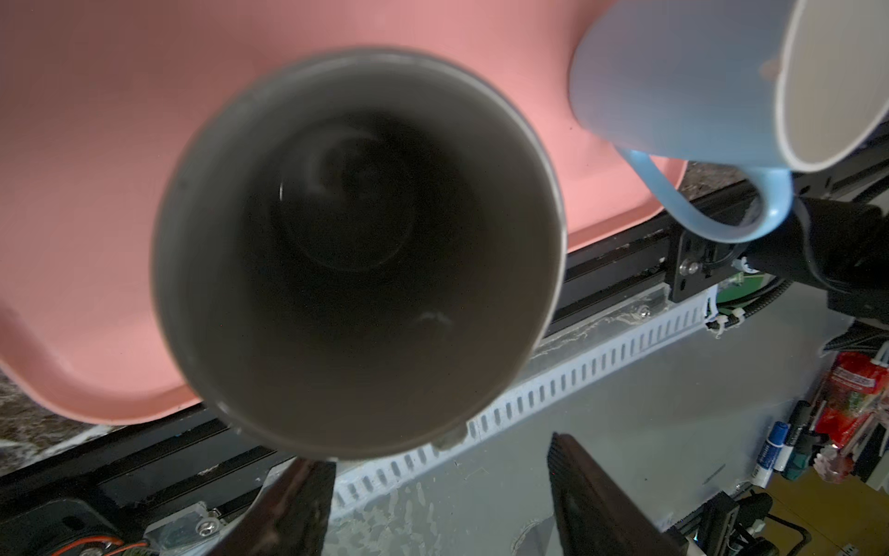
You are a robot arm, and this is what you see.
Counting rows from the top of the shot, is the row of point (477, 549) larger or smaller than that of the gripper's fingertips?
Larger.
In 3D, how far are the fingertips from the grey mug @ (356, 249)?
About 4.1 inches.
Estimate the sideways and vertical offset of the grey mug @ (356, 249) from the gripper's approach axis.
1.7 inches to the left; 1.0 inches up.
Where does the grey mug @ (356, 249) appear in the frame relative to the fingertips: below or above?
Above.
